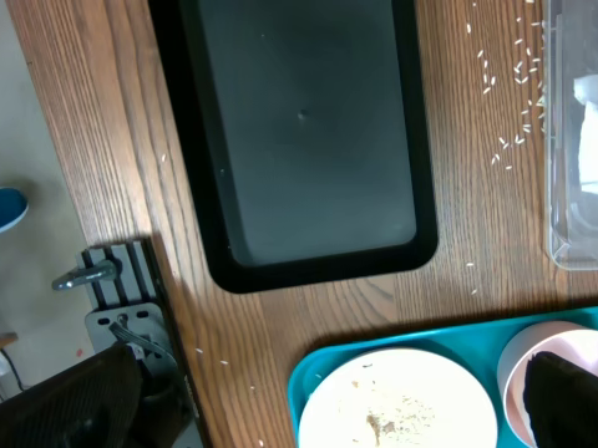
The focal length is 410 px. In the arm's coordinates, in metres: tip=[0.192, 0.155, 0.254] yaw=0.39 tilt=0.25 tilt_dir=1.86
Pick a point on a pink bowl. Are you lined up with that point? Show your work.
Pink bowl: pixel (586, 346)
Going straight down, the gripper lands at: (325, 201)
Error right in the picture ≈ 0.222 m
Error up in the picture ≈ -0.116 m
Picture right, in the arm's axes = (cos(yaw), sin(yaw)) = (cos(0.39), sin(0.39)) = (0.925, 0.380)
Picture up, in the arm's axes = (-sin(yaw), cos(yaw)) = (-0.380, 0.925)
Move = error right × picture right + error up × picture up = 0.222 × (0.925, 0.380) + (-0.116) × (-0.380, 0.925) = (0.249, -0.023) m
Target = tip + move = (0.192, 0.155) + (0.249, -0.023) = (0.441, 0.132) m
Length of the move = √(0.249² + (-0.023)²) = 0.250 m
Lined up (within 0.02 m)? 0.250 ≥ 0.02, so no
